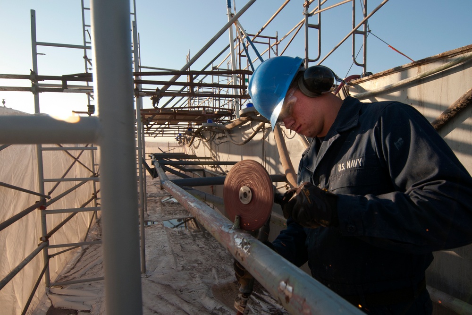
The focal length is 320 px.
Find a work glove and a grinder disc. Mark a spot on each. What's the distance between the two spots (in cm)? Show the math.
Work glove: pixel (310, 206), depth: about 77.3 cm
Grinder disc: pixel (248, 194), depth: about 88.3 cm
Gap in the image plane: about 14.5 cm
Depth gap = 88.3 - 77.3 = 11.0 cm
Total distance = sqrt(gap in the image plane^2 + depth gap^2) = sqrt(14.5^2 + 11.0^2) = 18.2 cm
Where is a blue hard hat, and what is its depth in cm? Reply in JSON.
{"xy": [272, 85], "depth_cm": 110.0}
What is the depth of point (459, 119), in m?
1.39
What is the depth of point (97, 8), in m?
0.53
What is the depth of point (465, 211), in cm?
73.2
